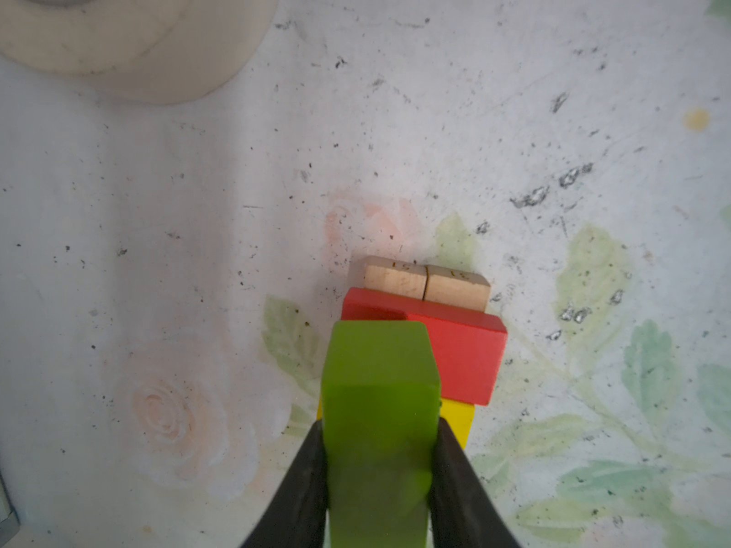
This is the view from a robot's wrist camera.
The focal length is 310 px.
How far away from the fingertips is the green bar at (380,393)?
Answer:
1.2 inches.
